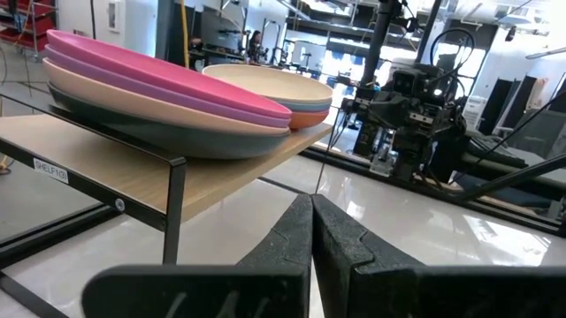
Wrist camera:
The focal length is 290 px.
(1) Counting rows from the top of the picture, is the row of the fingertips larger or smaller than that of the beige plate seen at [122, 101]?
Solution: larger
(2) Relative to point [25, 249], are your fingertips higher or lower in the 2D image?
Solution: higher
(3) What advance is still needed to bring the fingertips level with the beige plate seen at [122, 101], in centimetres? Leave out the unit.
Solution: 7.2
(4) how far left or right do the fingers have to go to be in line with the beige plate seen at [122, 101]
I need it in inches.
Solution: 4.2 left
